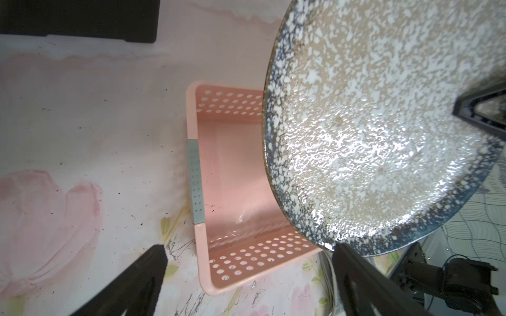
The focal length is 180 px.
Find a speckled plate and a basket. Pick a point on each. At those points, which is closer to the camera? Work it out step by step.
Speckled plate: at (441, 40), depth ≈ 15.4 cm
Basket: at (248, 241), depth ≈ 27.9 cm
Compare the depths: 15.4 < 27.9
Answer: speckled plate
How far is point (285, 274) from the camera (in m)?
0.30
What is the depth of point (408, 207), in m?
0.20
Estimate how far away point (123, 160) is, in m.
0.22
